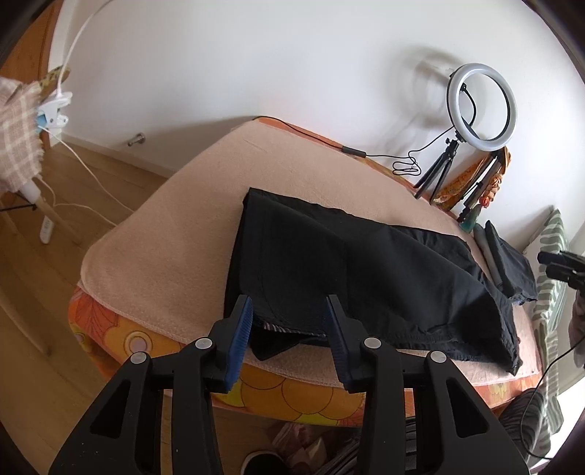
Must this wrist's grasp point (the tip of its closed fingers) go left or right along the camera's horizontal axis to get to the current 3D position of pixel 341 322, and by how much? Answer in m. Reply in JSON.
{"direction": "right", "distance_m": 0.024}

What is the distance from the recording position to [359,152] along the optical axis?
1.846ft

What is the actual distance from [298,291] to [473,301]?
27.5 centimetres

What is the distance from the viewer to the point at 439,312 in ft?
0.75

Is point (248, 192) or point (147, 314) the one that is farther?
point (248, 192)

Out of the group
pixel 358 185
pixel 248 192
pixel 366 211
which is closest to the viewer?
pixel 248 192

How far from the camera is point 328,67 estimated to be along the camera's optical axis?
18.07 inches

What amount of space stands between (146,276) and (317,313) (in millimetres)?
155

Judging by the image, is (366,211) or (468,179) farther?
(468,179)

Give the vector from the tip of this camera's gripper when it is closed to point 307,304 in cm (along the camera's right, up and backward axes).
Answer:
(1.7, -2.0, -5.8)

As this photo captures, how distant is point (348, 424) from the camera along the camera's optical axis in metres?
0.13

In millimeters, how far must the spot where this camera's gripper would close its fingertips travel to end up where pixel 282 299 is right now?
56

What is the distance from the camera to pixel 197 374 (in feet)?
0.19

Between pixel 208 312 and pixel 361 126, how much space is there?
613mm

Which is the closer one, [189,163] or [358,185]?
[189,163]

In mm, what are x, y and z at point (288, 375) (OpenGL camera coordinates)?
(1, -105, -153)

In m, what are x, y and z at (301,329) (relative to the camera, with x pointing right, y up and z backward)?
(0.010, -0.068, -0.164)

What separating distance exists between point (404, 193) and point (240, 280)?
50.0cm

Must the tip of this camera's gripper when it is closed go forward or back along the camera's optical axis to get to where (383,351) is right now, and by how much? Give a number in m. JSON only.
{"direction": "back", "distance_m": 0.062}

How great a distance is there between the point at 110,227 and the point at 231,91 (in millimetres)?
549

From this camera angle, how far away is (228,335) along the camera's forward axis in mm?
81

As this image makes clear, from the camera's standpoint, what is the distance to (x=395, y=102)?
482 mm

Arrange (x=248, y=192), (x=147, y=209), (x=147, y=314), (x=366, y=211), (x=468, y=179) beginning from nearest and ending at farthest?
(x=147, y=314), (x=147, y=209), (x=248, y=192), (x=366, y=211), (x=468, y=179)

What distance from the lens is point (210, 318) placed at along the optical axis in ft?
0.55

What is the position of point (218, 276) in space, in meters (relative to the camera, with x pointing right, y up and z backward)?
(-0.063, -0.032, -0.196)

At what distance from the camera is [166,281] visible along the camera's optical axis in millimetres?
173

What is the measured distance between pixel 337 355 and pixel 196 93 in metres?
0.77
